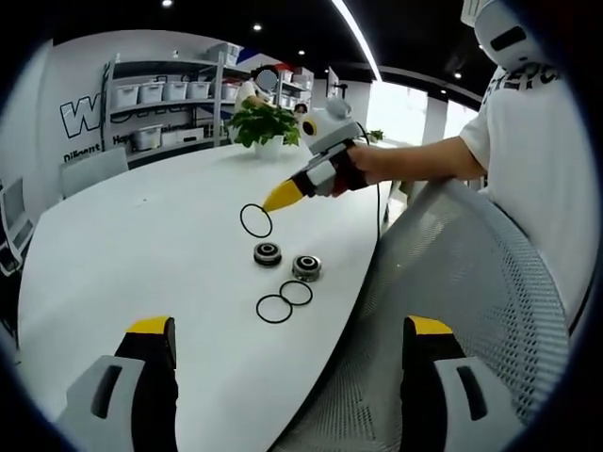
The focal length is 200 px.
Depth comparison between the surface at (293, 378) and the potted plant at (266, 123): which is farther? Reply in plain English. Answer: The potted plant at (266, 123) sits farther back.
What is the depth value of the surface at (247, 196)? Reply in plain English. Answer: The camera is 51.9 centimetres from the surface at (247, 196).
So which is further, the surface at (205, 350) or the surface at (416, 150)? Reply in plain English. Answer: the surface at (416, 150)
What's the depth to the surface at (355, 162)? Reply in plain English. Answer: About 26.4 centimetres from the camera.
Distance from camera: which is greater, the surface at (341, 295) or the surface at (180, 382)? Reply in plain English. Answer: I think the surface at (341, 295).
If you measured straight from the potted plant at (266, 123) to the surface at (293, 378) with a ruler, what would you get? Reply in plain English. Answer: 93.0 centimetres
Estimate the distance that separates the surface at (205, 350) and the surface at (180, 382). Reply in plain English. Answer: About 4.9 centimetres.
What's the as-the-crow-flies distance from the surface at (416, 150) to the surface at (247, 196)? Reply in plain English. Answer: Estimated: 41.8 centimetres.
